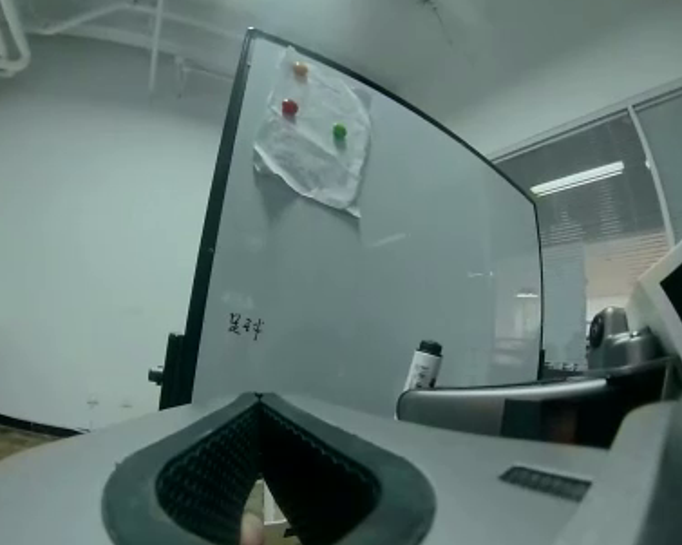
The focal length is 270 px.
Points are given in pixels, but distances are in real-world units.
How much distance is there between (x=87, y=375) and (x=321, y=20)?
3487mm

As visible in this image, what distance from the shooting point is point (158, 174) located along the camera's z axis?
68.53 inches

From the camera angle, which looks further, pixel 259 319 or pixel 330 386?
pixel 330 386

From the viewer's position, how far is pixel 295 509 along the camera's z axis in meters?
0.079

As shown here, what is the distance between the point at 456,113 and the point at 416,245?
227.3 centimetres

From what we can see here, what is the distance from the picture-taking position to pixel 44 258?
1.178 metres

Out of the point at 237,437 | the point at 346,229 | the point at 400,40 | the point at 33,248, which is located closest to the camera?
the point at 237,437

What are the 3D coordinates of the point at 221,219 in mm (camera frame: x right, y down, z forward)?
(-159, -72, 340)

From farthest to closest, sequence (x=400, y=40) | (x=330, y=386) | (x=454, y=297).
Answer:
(x=400, y=40)
(x=454, y=297)
(x=330, y=386)

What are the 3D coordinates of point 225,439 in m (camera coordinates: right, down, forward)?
(-0.034, 0.055, 0.075)

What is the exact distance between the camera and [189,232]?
6.167ft

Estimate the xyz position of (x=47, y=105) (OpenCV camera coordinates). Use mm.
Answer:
(-2215, -1371, 1133)

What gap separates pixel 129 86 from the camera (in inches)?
62.05

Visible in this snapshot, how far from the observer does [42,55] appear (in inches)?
40.39

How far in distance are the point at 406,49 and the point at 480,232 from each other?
99.44 inches

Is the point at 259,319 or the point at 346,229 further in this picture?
the point at 346,229

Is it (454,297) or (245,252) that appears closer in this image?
(245,252)

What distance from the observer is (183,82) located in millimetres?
1859

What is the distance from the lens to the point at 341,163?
47.2 centimetres

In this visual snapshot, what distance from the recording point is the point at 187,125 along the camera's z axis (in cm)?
190.2

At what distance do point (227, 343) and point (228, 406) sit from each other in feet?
0.877

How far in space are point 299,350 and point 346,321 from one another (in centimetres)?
9.4

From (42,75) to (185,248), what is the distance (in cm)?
208.0
